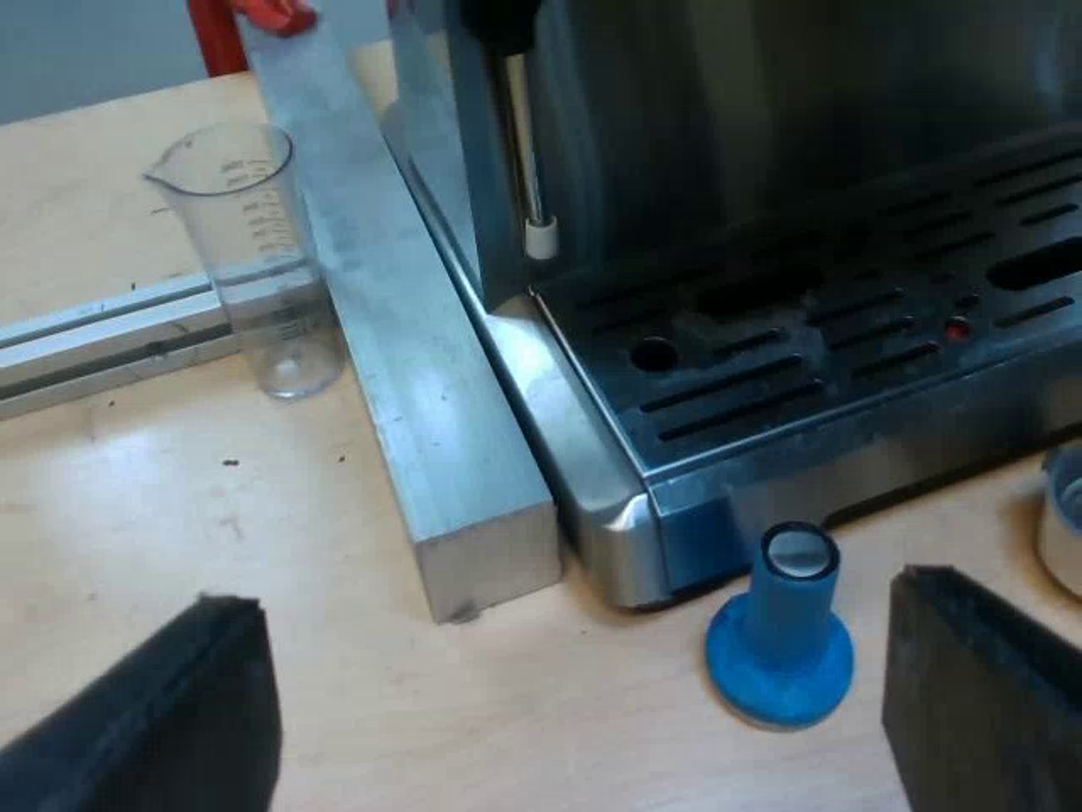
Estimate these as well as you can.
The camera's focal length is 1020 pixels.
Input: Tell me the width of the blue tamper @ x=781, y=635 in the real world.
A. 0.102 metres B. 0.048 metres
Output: B. 0.048 metres
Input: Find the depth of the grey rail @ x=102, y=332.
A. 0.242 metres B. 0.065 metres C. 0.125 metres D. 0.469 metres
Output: D. 0.469 metres
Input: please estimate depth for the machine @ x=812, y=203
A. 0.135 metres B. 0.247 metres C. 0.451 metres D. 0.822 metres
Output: C. 0.451 metres
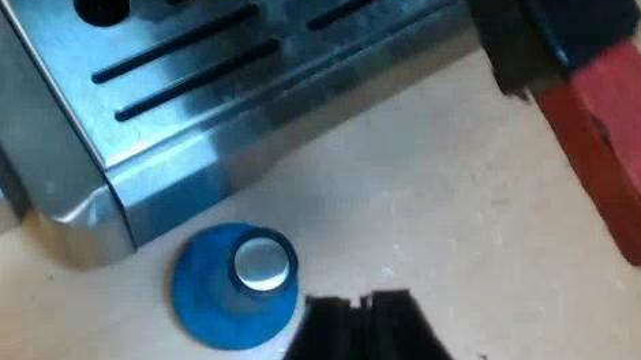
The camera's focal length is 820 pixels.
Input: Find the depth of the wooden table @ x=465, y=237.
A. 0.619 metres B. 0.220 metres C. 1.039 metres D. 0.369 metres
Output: D. 0.369 metres
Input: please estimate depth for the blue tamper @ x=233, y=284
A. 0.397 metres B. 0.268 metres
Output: B. 0.268 metres
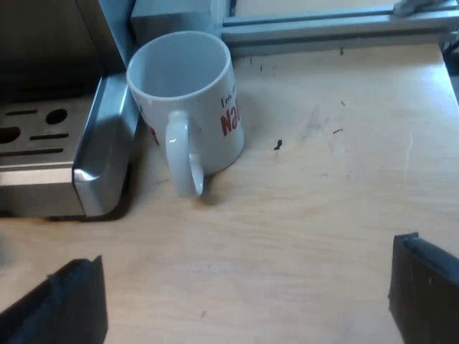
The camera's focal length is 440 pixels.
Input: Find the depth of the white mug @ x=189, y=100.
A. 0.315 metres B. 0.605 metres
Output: A. 0.315 metres
